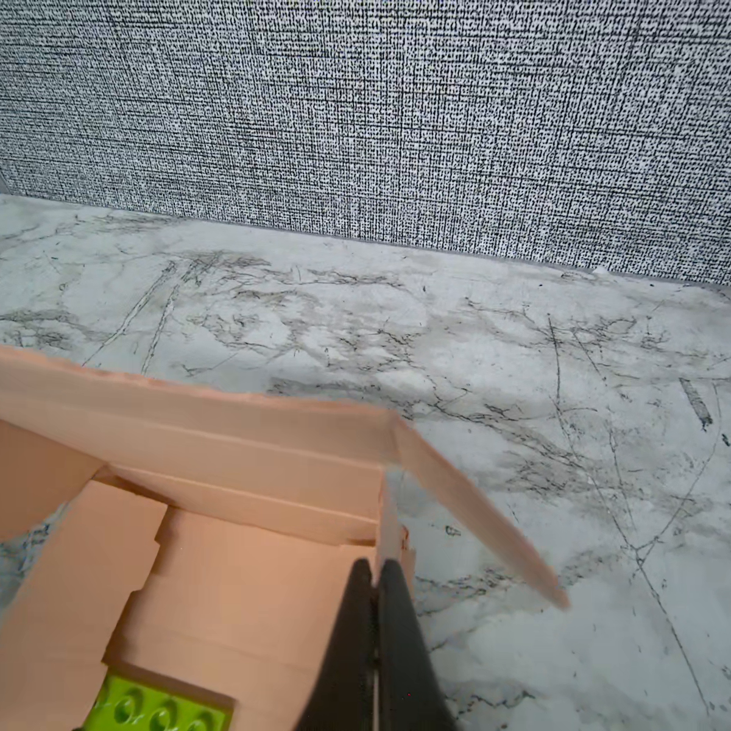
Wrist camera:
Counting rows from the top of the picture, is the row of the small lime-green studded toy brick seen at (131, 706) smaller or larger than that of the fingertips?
Larger
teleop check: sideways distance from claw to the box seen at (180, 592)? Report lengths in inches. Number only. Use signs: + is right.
-3.5
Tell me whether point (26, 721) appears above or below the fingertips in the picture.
Below
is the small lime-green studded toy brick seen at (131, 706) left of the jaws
Yes
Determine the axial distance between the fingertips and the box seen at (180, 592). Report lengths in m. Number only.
0.060
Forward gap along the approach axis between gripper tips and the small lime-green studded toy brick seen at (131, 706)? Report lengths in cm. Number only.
2.5
